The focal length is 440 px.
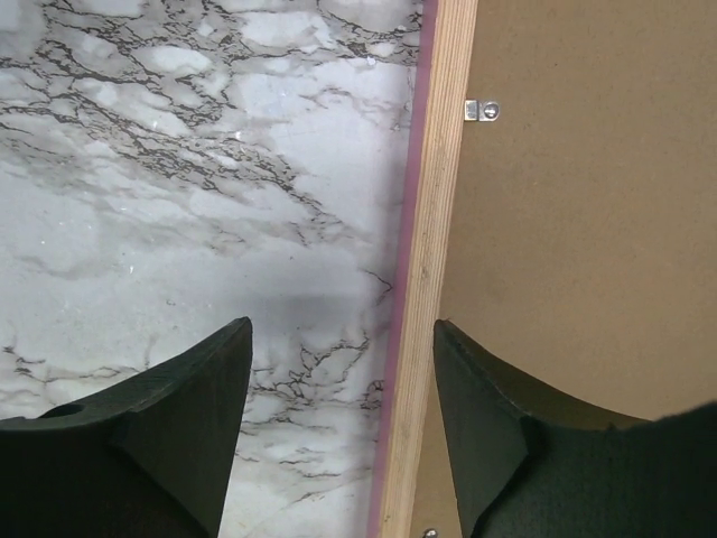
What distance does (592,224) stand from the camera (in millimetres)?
193

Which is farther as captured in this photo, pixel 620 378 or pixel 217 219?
pixel 620 378

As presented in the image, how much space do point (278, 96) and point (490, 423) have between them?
5.65 inches

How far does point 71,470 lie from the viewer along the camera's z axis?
0.056 meters

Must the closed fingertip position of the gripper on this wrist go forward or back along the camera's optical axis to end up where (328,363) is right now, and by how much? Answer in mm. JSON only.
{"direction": "forward", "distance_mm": 50}

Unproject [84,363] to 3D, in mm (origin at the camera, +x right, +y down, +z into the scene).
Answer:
(-116, 37, 182)

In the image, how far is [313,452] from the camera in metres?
0.207

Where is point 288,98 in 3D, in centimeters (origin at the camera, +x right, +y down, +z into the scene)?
(-2.9, -6.9, 17.2)

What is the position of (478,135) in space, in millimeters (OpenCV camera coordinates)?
(47, -56, 177)

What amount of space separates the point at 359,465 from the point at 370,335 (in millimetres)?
67

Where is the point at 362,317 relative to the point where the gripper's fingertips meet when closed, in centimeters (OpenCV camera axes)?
(0.7, 0.1, 4.8)

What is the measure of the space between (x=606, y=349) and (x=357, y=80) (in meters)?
0.167

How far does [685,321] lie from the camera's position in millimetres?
212

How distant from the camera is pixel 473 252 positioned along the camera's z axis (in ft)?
0.614

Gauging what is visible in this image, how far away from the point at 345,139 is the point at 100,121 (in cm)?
9.3

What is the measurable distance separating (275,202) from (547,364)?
0.144 meters

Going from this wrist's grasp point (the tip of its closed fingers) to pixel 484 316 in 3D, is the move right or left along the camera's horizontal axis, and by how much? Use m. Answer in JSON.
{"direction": "right", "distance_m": 0.061}

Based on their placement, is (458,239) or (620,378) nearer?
(458,239)

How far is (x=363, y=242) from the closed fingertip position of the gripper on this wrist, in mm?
52

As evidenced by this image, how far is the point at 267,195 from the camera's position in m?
0.179

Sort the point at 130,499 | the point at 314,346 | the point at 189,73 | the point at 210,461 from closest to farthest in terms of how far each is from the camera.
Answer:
1. the point at 130,499
2. the point at 210,461
3. the point at 189,73
4. the point at 314,346

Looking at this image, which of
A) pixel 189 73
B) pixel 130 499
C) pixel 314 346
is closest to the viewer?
pixel 130 499

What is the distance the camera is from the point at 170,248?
177 millimetres

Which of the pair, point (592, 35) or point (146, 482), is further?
point (592, 35)

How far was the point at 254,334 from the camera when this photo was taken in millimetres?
190

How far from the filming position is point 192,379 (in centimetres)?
9.5

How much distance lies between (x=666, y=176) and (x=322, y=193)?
0.153 m
